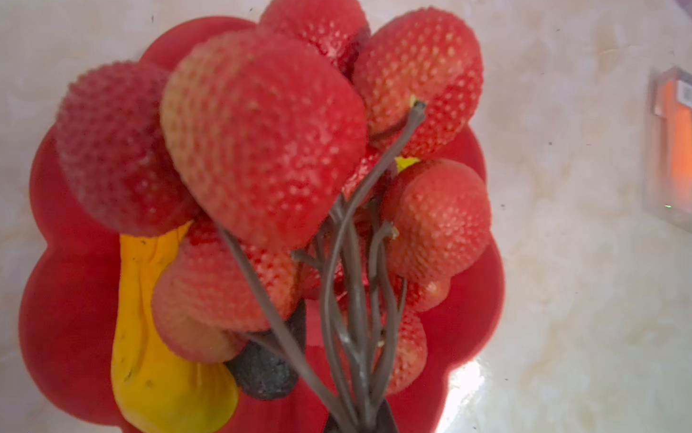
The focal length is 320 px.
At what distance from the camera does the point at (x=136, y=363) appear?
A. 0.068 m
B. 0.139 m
B
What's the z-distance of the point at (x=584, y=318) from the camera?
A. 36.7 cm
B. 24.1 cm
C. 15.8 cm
B
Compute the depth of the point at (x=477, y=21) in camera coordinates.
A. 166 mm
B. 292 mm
B
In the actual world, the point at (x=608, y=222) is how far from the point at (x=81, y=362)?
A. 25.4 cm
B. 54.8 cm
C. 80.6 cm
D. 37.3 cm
D
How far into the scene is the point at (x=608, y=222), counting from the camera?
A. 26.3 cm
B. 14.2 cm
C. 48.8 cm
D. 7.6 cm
A
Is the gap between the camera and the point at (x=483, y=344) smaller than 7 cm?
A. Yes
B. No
B
